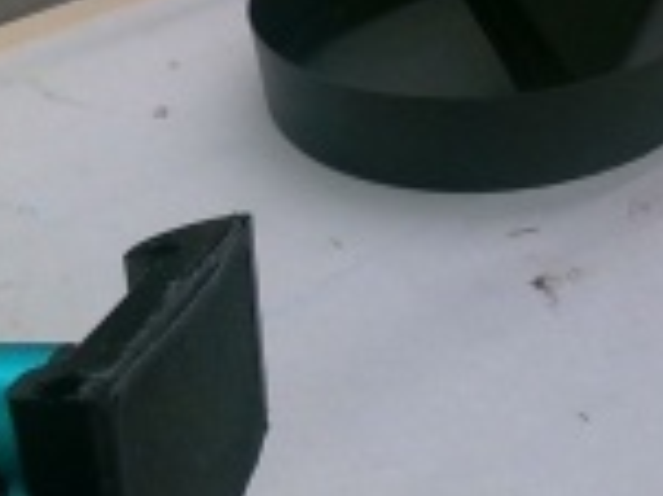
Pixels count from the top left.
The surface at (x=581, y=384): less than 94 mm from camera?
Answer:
No
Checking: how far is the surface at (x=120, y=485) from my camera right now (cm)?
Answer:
7 cm
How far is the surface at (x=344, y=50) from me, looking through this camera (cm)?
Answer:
34 cm
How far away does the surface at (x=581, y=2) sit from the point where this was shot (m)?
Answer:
0.29 m
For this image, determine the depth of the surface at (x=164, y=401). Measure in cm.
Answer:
8 cm
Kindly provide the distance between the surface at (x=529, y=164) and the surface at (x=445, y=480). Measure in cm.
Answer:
10 cm
